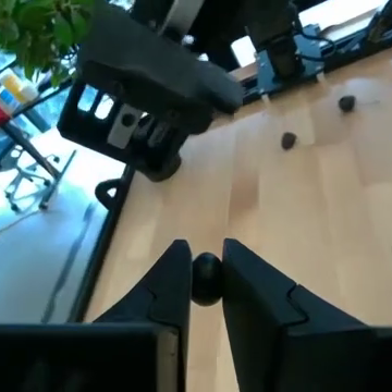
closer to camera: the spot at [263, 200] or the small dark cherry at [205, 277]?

The small dark cherry at [205, 277]

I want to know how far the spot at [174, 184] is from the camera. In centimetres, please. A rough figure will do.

Approx. 69 centimetres

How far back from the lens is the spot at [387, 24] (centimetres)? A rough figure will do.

Approx. 62 centimetres

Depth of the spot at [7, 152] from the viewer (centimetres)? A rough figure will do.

Approx. 325 centimetres

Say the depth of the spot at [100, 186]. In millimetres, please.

Approx. 758 millimetres

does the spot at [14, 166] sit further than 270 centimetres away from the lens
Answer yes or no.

Yes

